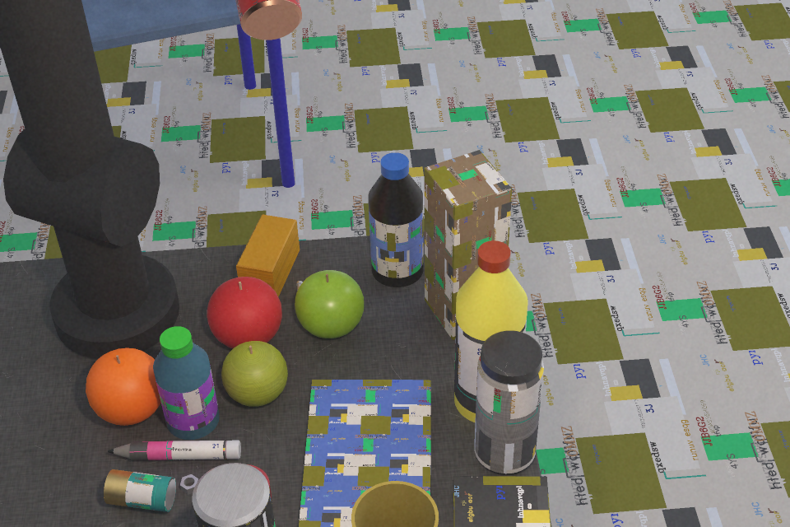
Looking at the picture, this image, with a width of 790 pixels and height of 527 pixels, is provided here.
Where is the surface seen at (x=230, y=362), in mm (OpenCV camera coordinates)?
(-167, 100, 1232)

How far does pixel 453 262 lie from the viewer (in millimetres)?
1240

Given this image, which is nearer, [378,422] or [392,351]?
[378,422]

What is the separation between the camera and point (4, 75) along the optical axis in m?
2.98

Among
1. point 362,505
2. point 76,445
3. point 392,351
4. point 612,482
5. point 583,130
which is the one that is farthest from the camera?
point 583,130

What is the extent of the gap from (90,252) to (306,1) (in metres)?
2.07

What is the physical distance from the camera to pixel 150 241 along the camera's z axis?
2.54m

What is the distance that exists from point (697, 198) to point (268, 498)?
1.77 metres

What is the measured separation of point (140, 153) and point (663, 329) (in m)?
1.39

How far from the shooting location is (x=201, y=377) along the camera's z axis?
3.876 ft

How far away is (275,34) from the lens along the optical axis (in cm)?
147.5

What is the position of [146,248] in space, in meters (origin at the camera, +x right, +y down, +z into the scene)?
(-0.515, -0.032, 2.527)

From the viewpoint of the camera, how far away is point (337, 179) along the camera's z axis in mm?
2671

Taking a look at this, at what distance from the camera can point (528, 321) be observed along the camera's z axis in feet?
7.73

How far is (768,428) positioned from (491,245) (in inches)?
48.15

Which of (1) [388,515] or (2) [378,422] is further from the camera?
(2) [378,422]

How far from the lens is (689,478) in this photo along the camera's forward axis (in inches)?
82.16

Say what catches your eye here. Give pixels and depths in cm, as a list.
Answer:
- bottle (396, 224): 131.5 cm
- box (460, 226): 120.8 cm
